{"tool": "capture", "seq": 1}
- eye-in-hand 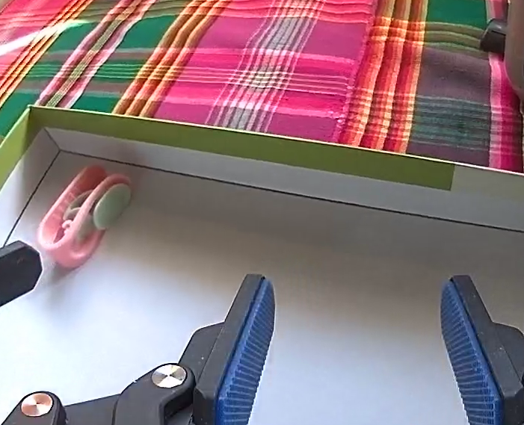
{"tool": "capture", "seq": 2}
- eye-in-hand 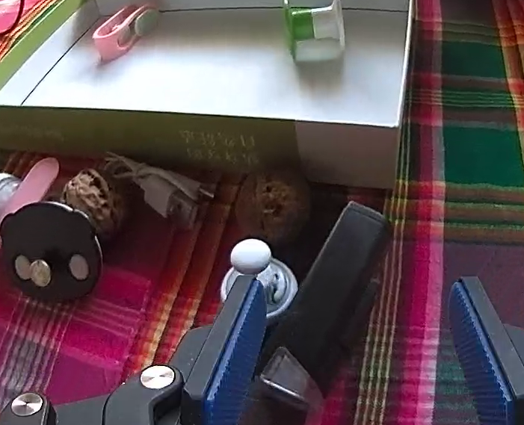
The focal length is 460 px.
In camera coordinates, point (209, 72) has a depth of 248 millimeters.
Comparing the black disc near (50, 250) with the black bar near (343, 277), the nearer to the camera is the black bar.
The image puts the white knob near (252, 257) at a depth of 138 millimeters.
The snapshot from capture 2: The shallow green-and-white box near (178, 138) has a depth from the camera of 188 millimeters.
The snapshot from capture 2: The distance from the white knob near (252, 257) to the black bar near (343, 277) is 27 millimeters.
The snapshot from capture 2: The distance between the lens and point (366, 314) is 136 millimeters.
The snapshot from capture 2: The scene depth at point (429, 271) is 157 millimeters.
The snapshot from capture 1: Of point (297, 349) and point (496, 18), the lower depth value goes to point (297, 349).
